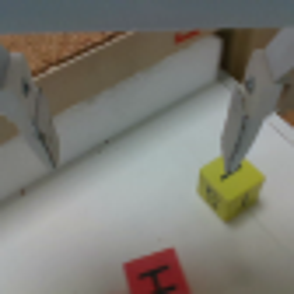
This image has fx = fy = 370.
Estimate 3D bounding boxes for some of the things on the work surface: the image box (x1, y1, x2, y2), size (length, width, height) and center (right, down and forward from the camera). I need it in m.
- yellow cube: [200, 158, 266, 220], [0.037, 0.033, 0.037], [0.063, 0.031, 0.282] m

